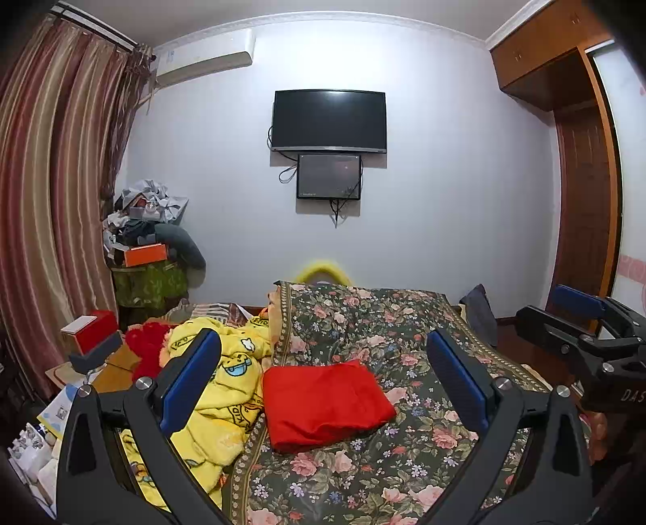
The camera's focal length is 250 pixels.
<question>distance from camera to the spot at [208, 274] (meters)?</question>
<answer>Approximately 1.64 m.</answer>
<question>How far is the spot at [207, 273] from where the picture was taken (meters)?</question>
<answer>1.64 m.</answer>
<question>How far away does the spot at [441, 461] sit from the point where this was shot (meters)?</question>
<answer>That's 0.26 m.</answer>
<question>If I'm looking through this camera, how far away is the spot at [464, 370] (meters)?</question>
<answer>Close to 0.08 m.</answer>
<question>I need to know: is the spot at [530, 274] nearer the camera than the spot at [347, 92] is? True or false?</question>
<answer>false</answer>
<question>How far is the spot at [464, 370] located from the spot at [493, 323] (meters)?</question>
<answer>They're about 1.82 m apart.</answer>
